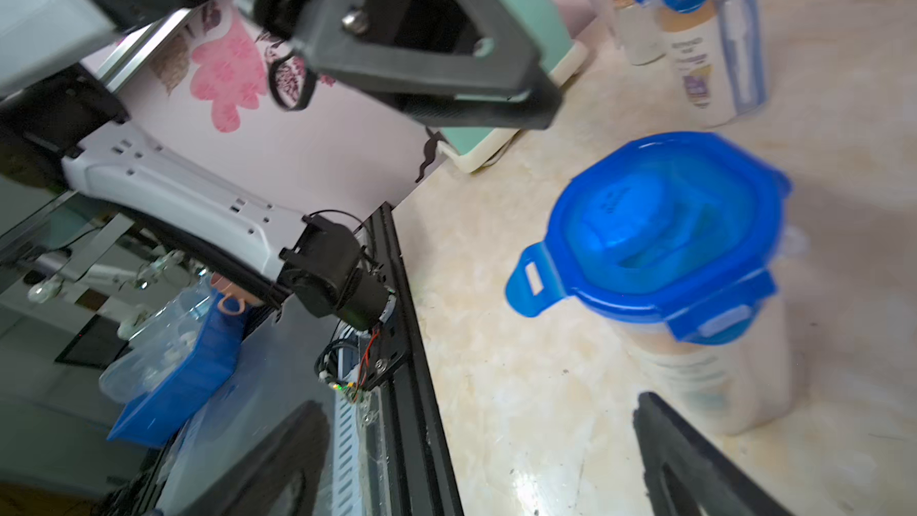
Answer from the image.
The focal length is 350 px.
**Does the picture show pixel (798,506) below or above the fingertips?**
Pixel (798,506) appears below the fingertips in the picture.

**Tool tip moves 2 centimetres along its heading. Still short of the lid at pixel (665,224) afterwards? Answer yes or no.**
yes

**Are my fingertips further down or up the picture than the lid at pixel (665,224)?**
In the picture, the fingertips appear further down.

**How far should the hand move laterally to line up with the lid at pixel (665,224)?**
My estimate is 7 centimetres to the right.

